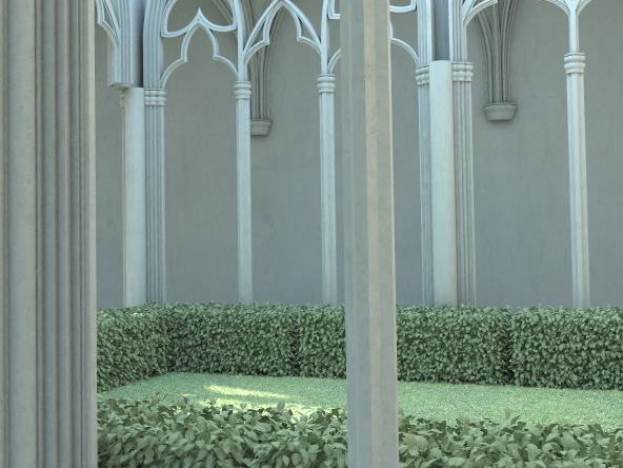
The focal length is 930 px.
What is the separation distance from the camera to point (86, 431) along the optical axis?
13.8 feet

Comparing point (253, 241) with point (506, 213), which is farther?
point (253, 241)

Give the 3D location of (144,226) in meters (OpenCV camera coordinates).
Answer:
(-2.44, -0.12, 13.68)

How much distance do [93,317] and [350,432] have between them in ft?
4.29

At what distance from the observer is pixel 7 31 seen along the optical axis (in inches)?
163

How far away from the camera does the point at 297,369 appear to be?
39.0ft

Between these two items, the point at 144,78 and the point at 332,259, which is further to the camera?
the point at 144,78

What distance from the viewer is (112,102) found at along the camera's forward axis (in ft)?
62.3

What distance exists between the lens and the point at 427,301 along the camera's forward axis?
40.2 ft

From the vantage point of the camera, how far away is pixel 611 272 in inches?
608

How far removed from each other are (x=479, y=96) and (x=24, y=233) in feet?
42.8

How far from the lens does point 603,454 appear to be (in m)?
3.95

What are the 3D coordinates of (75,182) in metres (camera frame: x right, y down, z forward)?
(-1.07, -0.23, 4.20)

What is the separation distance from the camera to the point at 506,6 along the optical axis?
15758 mm

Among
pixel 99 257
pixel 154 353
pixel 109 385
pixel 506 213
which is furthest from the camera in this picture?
pixel 99 257

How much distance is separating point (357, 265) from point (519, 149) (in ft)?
42.2

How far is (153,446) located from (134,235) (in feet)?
30.3

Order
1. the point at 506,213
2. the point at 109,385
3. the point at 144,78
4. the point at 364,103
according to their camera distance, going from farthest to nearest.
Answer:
the point at 506,213 > the point at 144,78 > the point at 109,385 > the point at 364,103

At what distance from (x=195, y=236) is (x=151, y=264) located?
4.57m

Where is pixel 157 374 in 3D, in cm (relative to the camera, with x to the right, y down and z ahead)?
(-200, 182, 1218)

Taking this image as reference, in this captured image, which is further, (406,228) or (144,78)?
(406,228)

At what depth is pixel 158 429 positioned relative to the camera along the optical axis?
4.51m

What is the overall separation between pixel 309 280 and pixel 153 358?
5.63m
